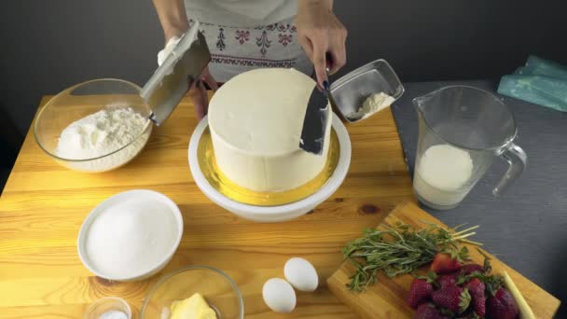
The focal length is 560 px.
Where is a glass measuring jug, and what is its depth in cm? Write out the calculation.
Location: (462, 144)
Edge pixels: (433, 207), (487, 91)
Size in pixels = √((487 − 433)² + (207 − 91)²) = 128 px
Actual size ≈ 20.9 cm
Distance from the camera = focal length × actual size ÷ size in pixels = 560 × 20.9 ÷ 128 = 91.4 cm
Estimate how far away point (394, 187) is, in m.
0.971
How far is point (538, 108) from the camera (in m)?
1.094
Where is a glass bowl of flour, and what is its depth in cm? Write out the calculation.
Location: (94, 125)
Edge pixels: (35, 137), (149, 114)
Size in pixels = √((149 − 35)² + (137 − 114)²) = 116 px
Actual size ≈ 21.2 cm
Distance from the camera = focal length × actual size ÷ size in pixels = 560 × 21.2 ÷ 116 = 102.3 cm
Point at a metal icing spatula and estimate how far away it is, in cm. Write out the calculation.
Location: (176, 75)
Edge pixels: (149, 117), (201, 34)
Size in pixels = √((201 − 149)² + (117 − 34)²) = 98 px
Actual size ≈ 15.6 cm
Distance from the camera = focal length × actual size ÷ size in pixels = 560 × 15.6 ÷ 98 = 89.1 cm
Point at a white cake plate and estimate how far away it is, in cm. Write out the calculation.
Location: (273, 210)
Edge pixels: (199, 187), (346, 174)
Size in pixels = √((346 − 199)² + (187 − 174)²) = 148 px
Actual size ≈ 23.2 cm
Distance from the camera = focal length × actual size ÷ size in pixels = 560 × 23.2 ÷ 148 = 87.8 cm
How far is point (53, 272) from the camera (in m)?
0.889
